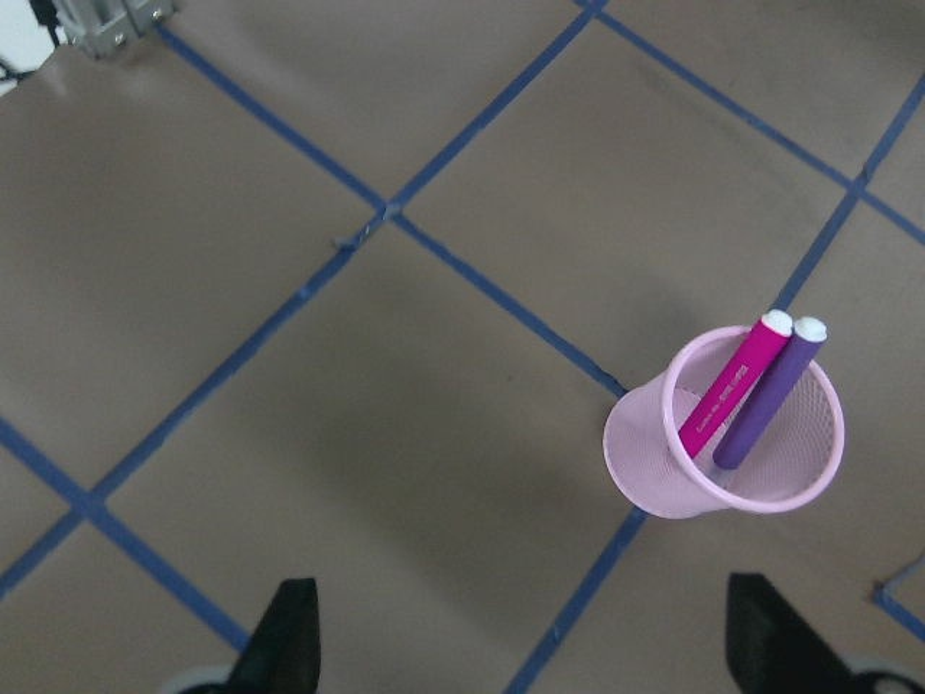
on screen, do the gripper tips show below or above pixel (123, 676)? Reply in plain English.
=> In the camera image, the gripper tips are above pixel (123, 676).
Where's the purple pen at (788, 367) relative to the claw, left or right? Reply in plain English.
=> Relative to the end effector, the purple pen at (788, 367) falls on the right.
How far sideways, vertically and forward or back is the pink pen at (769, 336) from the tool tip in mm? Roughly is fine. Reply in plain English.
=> The end effector reaches the pink pen at (769, 336) with its fingertips after moving 125 millimetres right, 48 millimetres up and 148 millimetres forward.
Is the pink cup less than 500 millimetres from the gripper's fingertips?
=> yes
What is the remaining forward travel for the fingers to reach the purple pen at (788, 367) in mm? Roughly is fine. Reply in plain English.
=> The approach-axis offset between the TCP and the purple pen at (788, 367) is 152 millimetres.
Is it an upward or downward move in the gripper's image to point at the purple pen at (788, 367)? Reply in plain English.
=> Per the wrist feed, pointing the jaws at the purple pen at (788, 367) needs a move up.
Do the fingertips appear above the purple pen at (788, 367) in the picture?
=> No.
